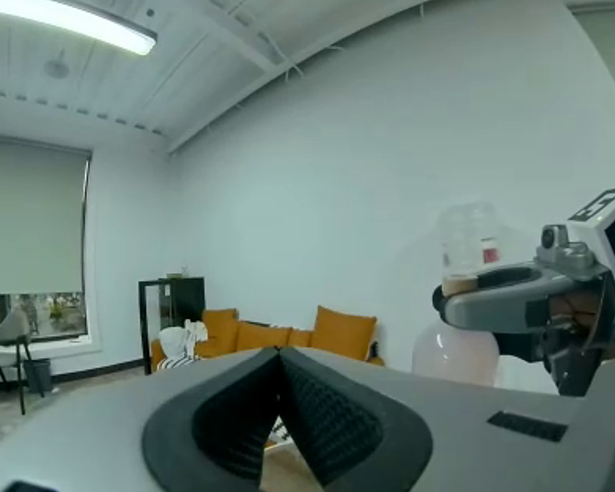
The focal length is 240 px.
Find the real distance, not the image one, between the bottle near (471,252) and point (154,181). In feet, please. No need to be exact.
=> 11 ft
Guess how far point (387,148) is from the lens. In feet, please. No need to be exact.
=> 5 ft
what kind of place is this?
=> it's an indoor room with plain white walls, a white ceiling and a seating area in the back.
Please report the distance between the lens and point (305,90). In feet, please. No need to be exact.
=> 6 ft
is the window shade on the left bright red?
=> no, it's a pale grey-green
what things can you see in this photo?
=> couch, window with a shade, ceiling light, trash bin, chair, robot gripper, clear jar
